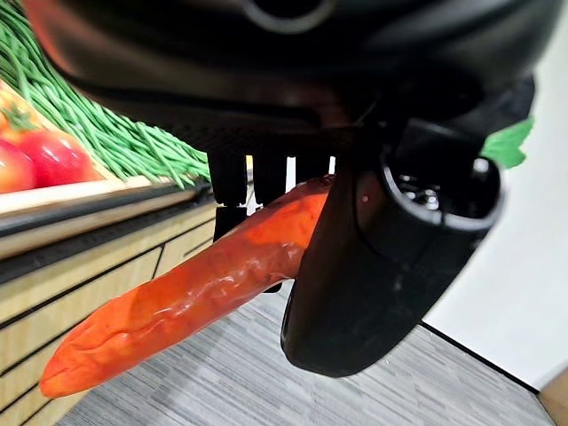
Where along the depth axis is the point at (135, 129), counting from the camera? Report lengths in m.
0.461 metres
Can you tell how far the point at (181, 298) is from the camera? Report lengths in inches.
3.8 inches
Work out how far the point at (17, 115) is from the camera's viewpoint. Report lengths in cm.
27.1 centimetres
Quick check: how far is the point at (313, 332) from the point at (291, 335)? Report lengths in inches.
0.4 inches
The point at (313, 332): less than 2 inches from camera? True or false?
False
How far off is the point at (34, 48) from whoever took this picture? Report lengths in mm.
402 millimetres
